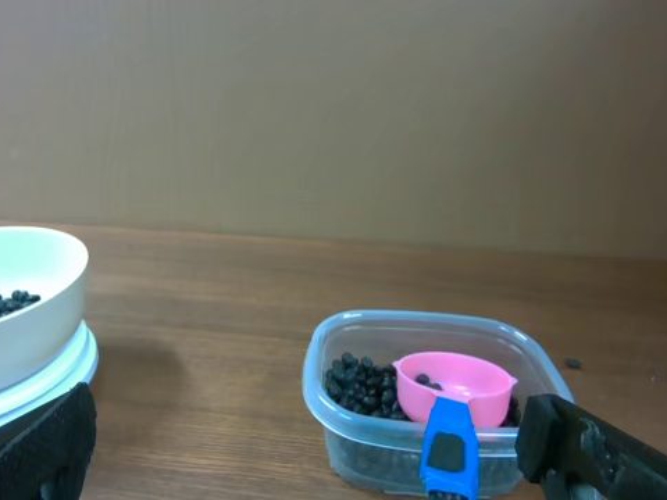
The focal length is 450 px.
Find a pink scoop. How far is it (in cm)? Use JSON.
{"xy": [475, 382], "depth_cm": 31.9}
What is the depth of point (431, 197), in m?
0.612
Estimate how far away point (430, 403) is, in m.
0.273
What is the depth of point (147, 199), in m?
0.637
